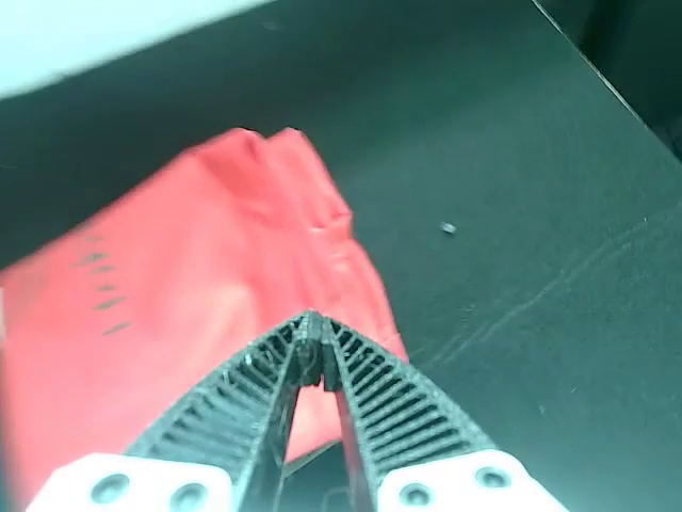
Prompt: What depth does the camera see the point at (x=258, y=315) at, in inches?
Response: 9.3 in

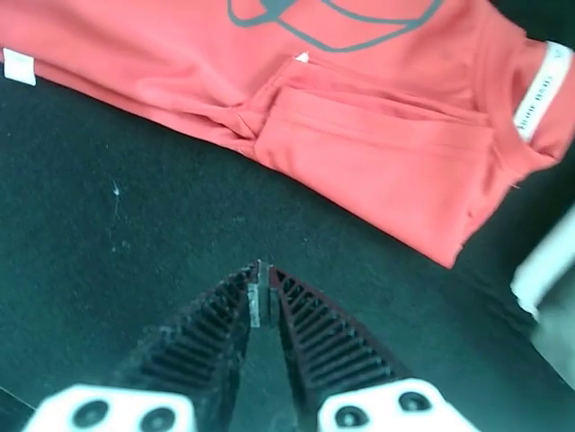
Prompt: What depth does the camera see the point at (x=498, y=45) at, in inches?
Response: 8.7 in

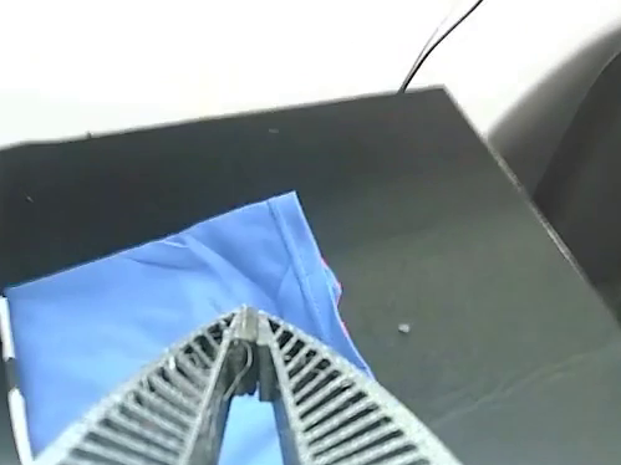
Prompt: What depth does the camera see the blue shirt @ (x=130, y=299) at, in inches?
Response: 12.8 in

